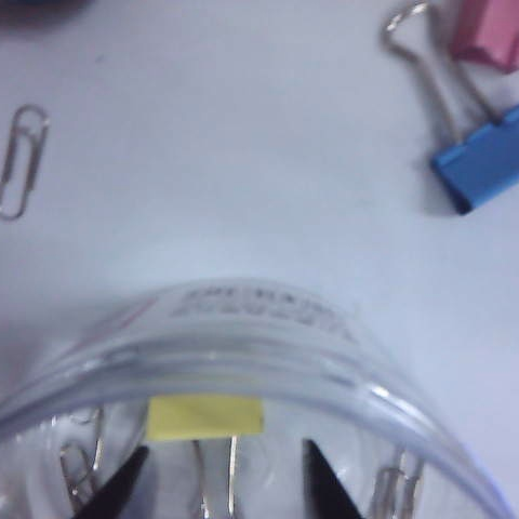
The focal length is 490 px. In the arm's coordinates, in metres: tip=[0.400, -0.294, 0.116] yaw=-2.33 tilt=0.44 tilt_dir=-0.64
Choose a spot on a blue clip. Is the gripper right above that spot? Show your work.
Blue clip: pixel (514, 145)
Spot straight below the gripper: (241, 419)
Gap right in the image ≈ 0.060 m
Gap up in the image ≈ 0.064 m
Image right, in the arm's axes = (cos(yaw), sin(yaw)) = (cos(-2.33), sin(-2.33)) = (-0.688, -0.725)
Image up, in the arm's axes = (-sin(yaw), cos(yaw)) = (0.725, -0.688)
Move = gap right · image right + gap up · image up = 0.060 · (-0.688, -0.725) + 0.064 · (0.725, -0.688) = (0.005, -0.088) m
New position = tip + move = (0.400, -0.294) + (0.005, -0.088) = (0.405, -0.382) m
Length of the move = √(0.005² + (-0.088)²) = 0.088 m
Lined up (within 0.02 m)? 0.088 ≥ 0.02, so no
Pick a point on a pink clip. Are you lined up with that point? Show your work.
Pink clip: pixel (492, 29)
Spot straight below the gripper: (241, 419)
Gap right in the image ≈ 0.053 m
Gap up in the image ≈ 0.089 m
Image right, in the arm's axes = (cos(yaw), sin(yaw)) = (cos(-2.33), sin(-2.33)) = (-0.688, -0.725)
Image up, in the arm's axes = (-sin(yaw), cos(yaw)) = (0.725, -0.688)
Move = gap right · image right + gap up · image up = 0.053 · (-0.688, -0.725) + 0.089 · (0.725, -0.688) = (0.028, -0.100) m
New position = tip + move = (0.400, -0.294) + (0.028, -0.100) = (0.428, -0.394) m
Length of the move = √(0.028² + (-0.100)²) = 0.104 m
Lined up (within 0.02 m)? 0.104 ≥ 0.02, so no
